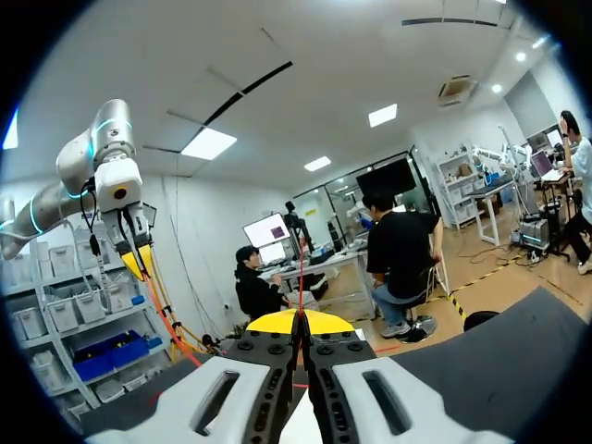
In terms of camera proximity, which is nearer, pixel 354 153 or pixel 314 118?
pixel 314 118

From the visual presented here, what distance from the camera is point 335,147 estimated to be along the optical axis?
3986 millimetres

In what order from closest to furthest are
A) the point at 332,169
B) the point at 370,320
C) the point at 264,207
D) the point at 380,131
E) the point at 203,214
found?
the point at 370,320, the point at 203,214, the point at 380,131, the point at 264,207, the point at 332,169

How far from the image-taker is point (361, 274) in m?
1.81

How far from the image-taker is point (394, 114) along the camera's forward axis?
2967 millimetres

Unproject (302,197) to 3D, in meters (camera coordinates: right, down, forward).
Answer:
(0.054, -0.849, 5.731)

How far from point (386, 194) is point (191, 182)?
3043mm

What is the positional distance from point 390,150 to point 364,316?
5.01 meters

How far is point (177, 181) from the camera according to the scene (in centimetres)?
262.4

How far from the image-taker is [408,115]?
306.2 cm

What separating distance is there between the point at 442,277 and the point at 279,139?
308.5 cm

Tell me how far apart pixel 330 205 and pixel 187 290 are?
434.2 cm

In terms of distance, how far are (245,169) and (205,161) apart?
1037 millimetres

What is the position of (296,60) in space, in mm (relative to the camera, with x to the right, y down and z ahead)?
(-44, -1580, 1362)

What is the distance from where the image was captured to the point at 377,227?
1211mm

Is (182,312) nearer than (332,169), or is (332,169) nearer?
(182,312)

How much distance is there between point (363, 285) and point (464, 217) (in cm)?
323.6

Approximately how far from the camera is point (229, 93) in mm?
1537

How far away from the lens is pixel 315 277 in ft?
11.14

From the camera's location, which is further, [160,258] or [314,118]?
[314,118]

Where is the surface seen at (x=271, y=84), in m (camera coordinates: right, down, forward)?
(-0.308, -1.474, 1.626)

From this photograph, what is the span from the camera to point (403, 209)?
5.960ft

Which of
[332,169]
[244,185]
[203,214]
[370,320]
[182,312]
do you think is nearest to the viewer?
[370,320]
